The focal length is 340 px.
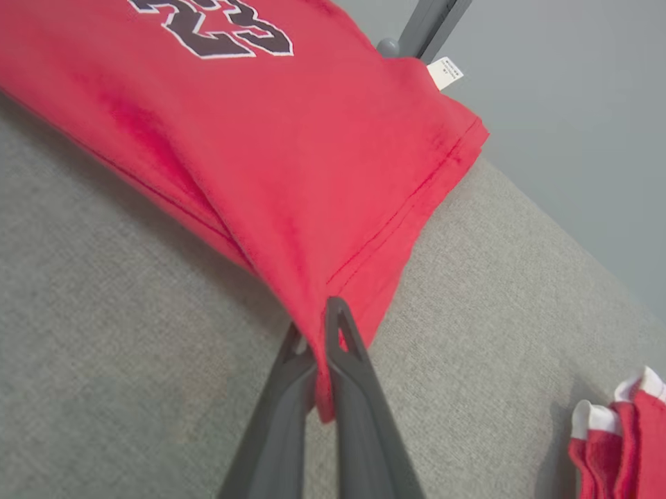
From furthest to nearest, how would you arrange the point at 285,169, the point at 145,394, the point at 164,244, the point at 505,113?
the point at 505,113, the point at 285,169, the point at 164,244, the point at 145,394

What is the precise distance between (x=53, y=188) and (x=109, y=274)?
0.149 ft

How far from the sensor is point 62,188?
5.44 inches

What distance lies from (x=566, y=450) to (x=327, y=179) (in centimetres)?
19.4

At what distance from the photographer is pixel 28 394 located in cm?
10.5

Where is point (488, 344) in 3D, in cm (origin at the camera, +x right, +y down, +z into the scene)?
(8.6, 5.3, 18.9)

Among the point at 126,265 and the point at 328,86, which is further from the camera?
the point at 328,86

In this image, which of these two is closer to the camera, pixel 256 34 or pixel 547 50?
pixel 256 34

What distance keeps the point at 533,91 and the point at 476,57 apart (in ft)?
0.307

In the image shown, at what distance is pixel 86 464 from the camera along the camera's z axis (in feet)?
0.336

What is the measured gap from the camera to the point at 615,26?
1.363 ft

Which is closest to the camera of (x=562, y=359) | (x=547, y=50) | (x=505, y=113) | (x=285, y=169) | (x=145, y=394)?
(x=145, y=394)

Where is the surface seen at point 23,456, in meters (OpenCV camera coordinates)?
(-0.101, 0.067, 0.098)

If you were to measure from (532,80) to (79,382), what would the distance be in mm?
592

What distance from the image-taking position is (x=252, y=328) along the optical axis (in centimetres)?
14.1

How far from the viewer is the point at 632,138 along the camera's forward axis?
0.462 meters

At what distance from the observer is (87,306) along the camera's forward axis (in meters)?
0.122

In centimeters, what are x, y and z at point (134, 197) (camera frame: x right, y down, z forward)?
(-8.7, -2.3, 14.8)

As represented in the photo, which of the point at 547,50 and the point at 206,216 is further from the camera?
the point at 547,50

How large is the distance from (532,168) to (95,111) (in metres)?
0.584

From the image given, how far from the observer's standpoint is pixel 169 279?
0.137 m

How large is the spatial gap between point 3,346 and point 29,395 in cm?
2.0

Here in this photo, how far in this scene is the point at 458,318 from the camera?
18.9cm
